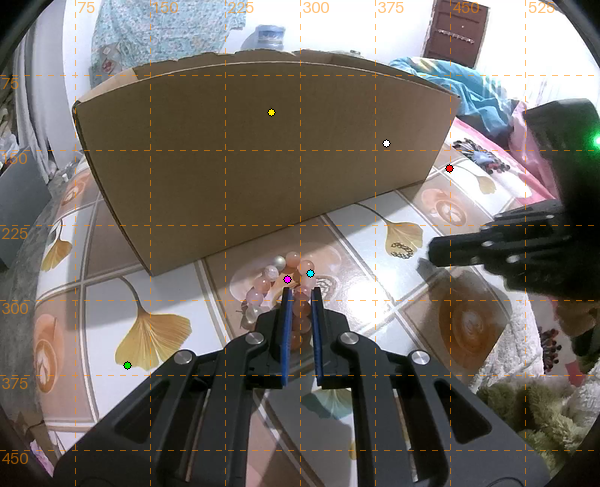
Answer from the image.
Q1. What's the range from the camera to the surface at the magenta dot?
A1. About 13.8 centimeters.

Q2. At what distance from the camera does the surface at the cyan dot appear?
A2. The camera is 14.0 centimeters from the surface at the cyan dot.

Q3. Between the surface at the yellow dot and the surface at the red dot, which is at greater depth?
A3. My answer is the surface at the red dot.

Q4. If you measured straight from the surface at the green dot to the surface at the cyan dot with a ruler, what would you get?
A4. 12.5 centimeters or so.

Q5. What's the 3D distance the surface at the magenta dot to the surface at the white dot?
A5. Close to 11.9 centimeters.

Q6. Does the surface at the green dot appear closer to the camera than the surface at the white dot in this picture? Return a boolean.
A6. True

